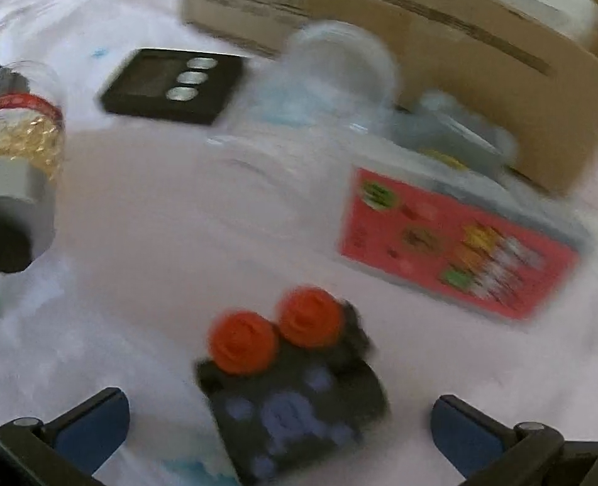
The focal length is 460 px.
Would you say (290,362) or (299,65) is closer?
(290,362)

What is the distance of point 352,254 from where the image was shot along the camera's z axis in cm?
17.0

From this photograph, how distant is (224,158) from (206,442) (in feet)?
0.308

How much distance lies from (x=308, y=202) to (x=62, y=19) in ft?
0.841

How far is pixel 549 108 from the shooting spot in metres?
0.171

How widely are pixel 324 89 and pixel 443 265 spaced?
95 mm

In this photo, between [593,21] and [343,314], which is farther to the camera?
[593,21]

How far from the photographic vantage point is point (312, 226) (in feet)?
0.542

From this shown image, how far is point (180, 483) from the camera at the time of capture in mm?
130

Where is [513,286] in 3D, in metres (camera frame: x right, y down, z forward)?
(0.074, 0.014, 0.149)

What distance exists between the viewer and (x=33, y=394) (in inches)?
5.56

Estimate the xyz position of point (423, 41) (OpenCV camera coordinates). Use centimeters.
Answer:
(5.5, -8.9, 18.8)

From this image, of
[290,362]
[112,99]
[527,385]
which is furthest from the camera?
[112,99]

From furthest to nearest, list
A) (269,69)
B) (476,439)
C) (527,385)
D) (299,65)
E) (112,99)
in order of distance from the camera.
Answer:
(269,69) > (112,99) > (299,65) > (527,385) > (476,439)

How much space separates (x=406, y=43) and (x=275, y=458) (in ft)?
0.578

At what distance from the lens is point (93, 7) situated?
0.285 meters

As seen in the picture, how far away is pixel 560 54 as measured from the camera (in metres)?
0.152

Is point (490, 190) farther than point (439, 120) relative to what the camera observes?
No

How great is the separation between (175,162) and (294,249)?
0.070m

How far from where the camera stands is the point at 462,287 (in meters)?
0.160

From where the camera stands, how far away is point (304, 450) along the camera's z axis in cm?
11.6

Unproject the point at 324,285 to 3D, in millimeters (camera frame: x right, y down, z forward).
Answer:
(9, 15, 172)

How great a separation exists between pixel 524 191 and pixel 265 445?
166 millimetres
